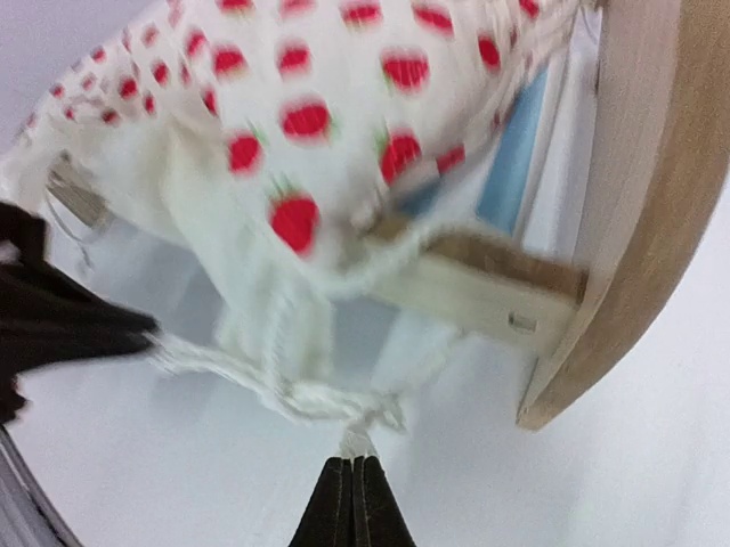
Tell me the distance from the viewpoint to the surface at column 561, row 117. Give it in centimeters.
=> About 26.1 centimeters.
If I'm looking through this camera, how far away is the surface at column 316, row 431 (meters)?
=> Estimated at 0.198 meters.
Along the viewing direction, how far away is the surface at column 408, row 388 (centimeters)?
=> Roughly 19.7 centimeters.
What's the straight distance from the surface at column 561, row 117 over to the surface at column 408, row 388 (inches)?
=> Just about 9.2 inches.
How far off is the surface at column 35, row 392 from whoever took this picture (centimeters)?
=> It's 26.6 centimeters away.
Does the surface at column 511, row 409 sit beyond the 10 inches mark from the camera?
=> No
